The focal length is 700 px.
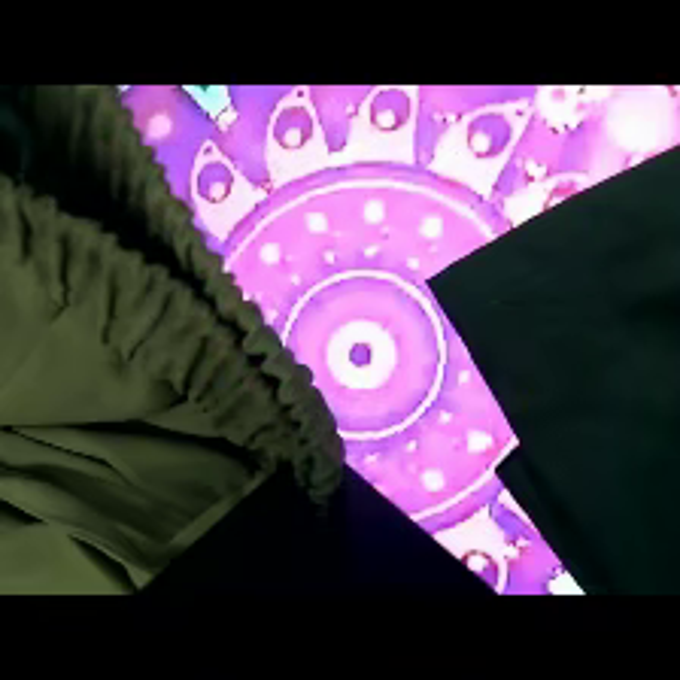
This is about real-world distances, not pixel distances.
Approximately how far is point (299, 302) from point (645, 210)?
126 millimetres

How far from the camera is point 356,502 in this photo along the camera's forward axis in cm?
13.6

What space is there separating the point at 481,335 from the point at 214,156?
0.128 metres

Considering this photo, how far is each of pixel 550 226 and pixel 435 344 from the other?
0.058 meters

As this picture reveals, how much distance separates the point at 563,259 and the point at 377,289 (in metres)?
0.067

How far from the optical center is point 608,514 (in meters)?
0.246

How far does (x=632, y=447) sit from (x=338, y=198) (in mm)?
140

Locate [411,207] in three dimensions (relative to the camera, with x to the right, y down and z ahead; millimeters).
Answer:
(44, -64, 263)

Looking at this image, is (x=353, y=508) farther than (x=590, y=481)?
No

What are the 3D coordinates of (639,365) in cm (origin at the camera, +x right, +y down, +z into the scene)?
(11.7, -0.4, 23.9)

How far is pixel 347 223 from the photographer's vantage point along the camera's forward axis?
270 mm

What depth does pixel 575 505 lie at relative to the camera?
24.9 centimetres

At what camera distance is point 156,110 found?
0.941 feet

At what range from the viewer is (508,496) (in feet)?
0.854

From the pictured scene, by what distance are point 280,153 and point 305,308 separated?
2.43 inches

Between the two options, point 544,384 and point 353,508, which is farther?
point 544,384

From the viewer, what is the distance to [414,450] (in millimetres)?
268

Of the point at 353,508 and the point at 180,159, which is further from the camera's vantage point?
the point at 180,159

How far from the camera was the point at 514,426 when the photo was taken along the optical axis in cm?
25.5

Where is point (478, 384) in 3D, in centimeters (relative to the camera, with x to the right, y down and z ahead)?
(6.8, 0.3, 26.0)

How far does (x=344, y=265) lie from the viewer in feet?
0.889
